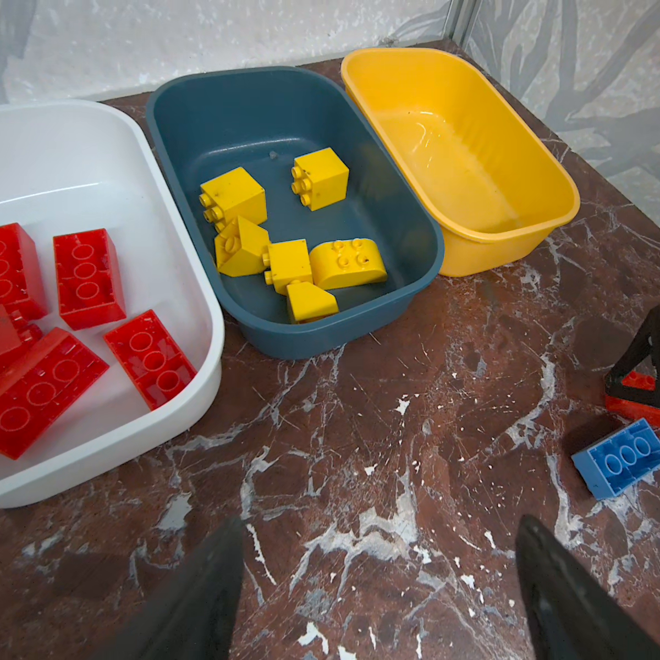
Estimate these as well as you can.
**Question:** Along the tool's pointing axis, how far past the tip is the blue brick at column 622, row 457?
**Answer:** 13.7 cm

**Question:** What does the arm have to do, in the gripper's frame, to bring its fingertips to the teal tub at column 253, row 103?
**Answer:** 11.0 cm to the left, 10.8 cm up, 33.1 cm forward

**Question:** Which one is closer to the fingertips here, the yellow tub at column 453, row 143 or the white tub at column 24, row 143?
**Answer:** the white tub

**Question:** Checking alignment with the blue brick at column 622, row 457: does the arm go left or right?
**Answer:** right

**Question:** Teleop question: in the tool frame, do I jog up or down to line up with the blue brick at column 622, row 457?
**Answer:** down

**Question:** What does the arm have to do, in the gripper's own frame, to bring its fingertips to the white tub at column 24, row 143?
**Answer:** 25.2 cm to the left, 8.0 cm up, 23.6 cm forward

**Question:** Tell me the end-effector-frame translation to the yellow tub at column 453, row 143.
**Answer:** 9.4 cm to the right, 7.4 cm up, 42.1 cm forward

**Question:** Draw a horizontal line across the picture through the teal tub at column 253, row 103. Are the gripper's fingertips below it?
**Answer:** yes

